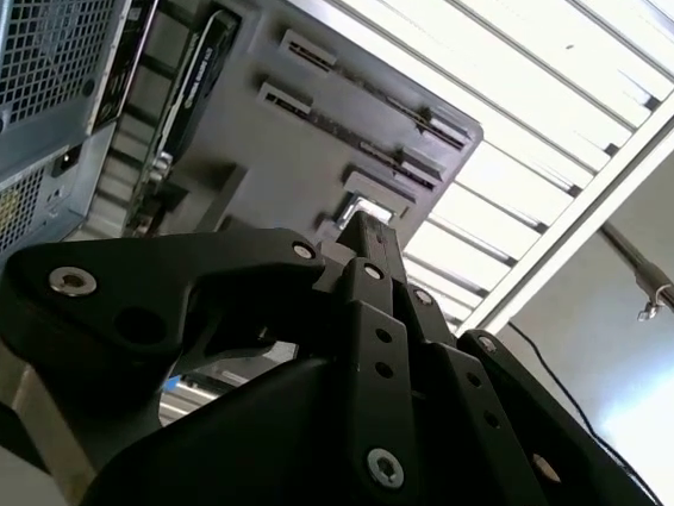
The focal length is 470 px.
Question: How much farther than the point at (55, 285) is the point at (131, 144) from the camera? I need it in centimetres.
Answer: 29.9 cm

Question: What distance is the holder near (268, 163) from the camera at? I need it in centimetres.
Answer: 36.3 cm

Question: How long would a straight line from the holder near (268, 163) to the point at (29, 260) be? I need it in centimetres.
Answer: 30.0 cm

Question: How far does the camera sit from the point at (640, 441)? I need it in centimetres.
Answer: 164.9 cm

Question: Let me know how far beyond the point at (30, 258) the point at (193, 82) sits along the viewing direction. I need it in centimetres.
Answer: 19.4 cm

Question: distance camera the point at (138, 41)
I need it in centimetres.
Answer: 31.1 cm

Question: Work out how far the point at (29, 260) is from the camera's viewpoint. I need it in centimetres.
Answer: 7.1 cm

